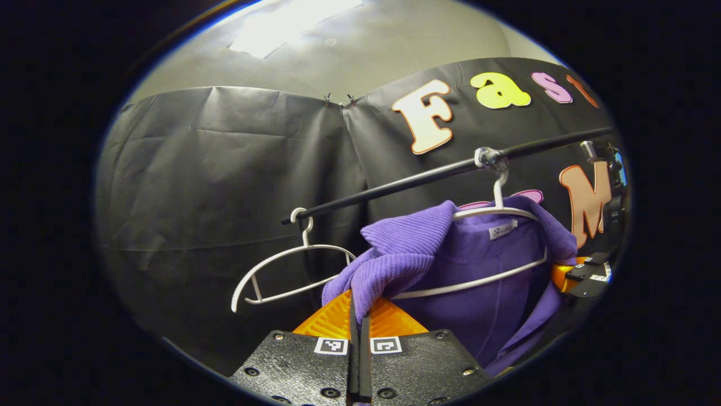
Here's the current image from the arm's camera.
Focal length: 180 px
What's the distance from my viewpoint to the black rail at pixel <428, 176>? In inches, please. approximately 9.1 inches
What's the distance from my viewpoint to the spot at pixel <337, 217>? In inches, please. approximately 24.4 inches
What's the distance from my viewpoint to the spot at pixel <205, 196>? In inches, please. approximately 12.5 inches
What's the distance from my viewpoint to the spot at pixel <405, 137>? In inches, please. approximately 25.7 inches
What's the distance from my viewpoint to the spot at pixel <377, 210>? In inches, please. approximately 28.1 inches
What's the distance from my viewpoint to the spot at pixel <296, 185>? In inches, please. approximately 21.0 inches
